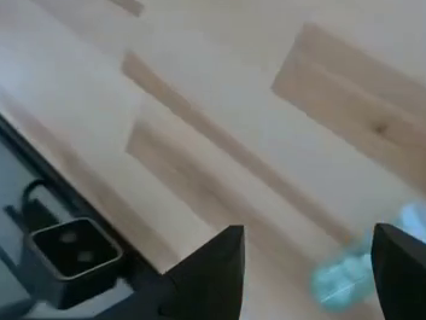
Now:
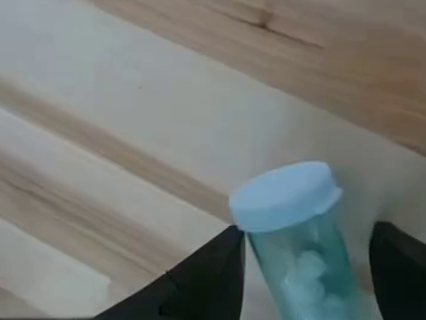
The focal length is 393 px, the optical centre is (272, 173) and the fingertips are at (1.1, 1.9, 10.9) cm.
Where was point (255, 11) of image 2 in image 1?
[377, 122]
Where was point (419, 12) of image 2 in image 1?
out of view
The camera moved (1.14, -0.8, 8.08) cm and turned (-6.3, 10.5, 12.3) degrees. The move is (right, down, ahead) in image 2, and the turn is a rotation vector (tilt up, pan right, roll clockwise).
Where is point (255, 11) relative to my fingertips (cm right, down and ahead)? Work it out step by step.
Match in image 1: (377, 122)
Lens distortion: small
Corrected for the turn = (377, 122) rotated by (6.3, -10.5, -12.3) degrees = (287, 66)
Shift in y = 66 - 11 = 55 px
Pixels from centre = 66 - 173 = -107 px
Depth = (focal length * move down - pixels from centre * move ahead) / shift = (393 * (-0.8) - (-107) * 8.08) / 55 = (-314.4 - (-864.56)) / 55 = 550.16 / 55 = 10.0 cm
Right of the camera = (x - centre x) * depth / focal length = (255 - 272) * 10.0 / 393 = -0.4 cm
Down from the camera = (y - centre y) * depth / focal length = (11 - 173) * 10.0 / 393 = -4.1 cm
Offset = (right, down, depth) - fingertips = (-0.4, -4.1, 10.0) - (1.1, 1.9, 10.9) = (-1.5, -6.0, -0.9) cm
Would the fingertips close on that exact spot? no
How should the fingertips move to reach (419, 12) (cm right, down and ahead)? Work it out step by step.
Match in image 1: out of view, so can't triangulate
Estimated depth ≈ 8.9 cm
Right of the camera = (x - centre x) * depth / focal length = (419 - 272) * 8.9 / 393 = 3.3 cm
Down from the camera = (y - centre y) * depth / focal length = (12 - 173) * 8.9 / 393 = -3.6 cm
Offset = (right, down, depth) - fingertips = (3.3, -3.6, 8.9) - (1.1, 1.9, 10.9) = (2.2, -5.5, -2.0) cm
Would the fingertips close on that exact spot? no
